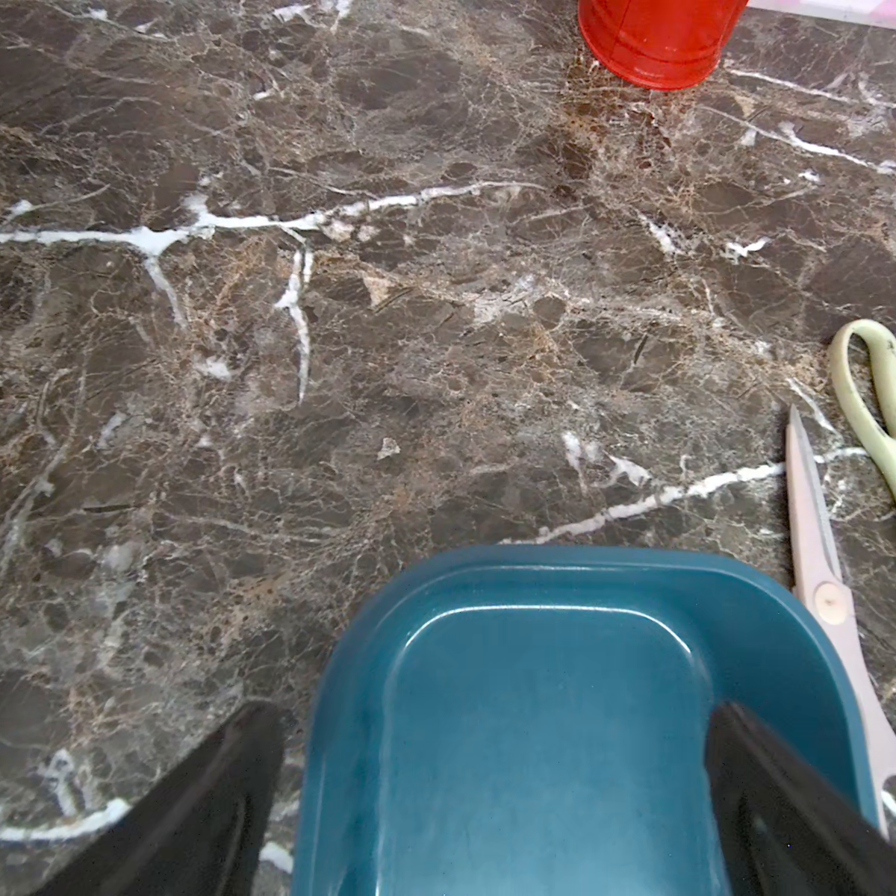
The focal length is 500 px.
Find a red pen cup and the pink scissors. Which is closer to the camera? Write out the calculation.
Red pen cup: at (658, 42), depth ~ 27.4 cm
Pink scissors: at (823, 592), depth ~ 22.2 cm
Depths: 22.2 < 27.4
Closer to the camera: pink scissors
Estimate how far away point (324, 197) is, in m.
0.249
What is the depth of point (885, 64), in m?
0.329
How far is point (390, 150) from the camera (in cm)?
26.2
